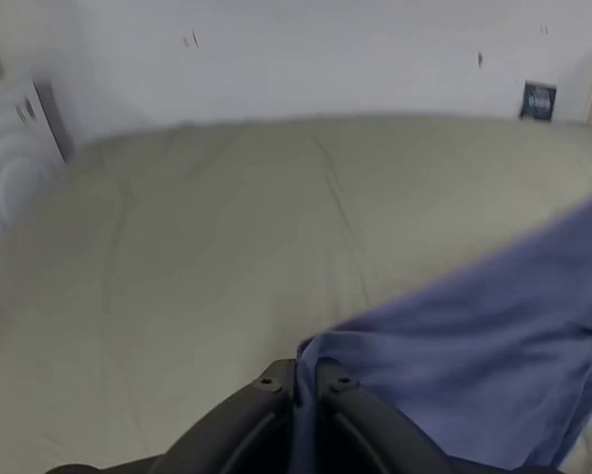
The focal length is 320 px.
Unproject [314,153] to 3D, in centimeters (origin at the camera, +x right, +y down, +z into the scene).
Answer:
(5.2, -24.0, 89.4)

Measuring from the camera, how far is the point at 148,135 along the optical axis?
1080 mm

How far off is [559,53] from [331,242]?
117.7 cm

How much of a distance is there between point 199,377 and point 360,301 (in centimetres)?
26.4

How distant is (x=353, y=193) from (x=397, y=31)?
23.24 inches

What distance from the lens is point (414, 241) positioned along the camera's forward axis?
573mm

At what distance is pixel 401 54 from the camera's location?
88.3cm

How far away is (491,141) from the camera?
0.887m

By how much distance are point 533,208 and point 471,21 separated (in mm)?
669

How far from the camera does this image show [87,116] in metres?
1.016

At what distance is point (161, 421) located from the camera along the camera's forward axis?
356mm

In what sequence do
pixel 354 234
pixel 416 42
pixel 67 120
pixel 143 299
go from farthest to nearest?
pixel 67 120, pixel 416 42, pixel 354 234, pixel 143 299

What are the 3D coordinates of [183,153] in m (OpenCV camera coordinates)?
(-0.367, -0.271, 0.980)

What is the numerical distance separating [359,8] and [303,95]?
343 millimetres

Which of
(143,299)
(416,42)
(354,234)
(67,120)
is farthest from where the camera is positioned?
(67,120)

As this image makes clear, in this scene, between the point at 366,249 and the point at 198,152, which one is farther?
the point at 198,152

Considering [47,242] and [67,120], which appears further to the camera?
[67,120]

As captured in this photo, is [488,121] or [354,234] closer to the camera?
[354,234]

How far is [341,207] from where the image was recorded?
68.0cm

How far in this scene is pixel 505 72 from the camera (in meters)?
0.881

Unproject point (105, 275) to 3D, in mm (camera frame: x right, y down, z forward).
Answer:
(-384, 80, 573)

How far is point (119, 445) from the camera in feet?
1.071

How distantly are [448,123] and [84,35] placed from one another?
1.355 meters
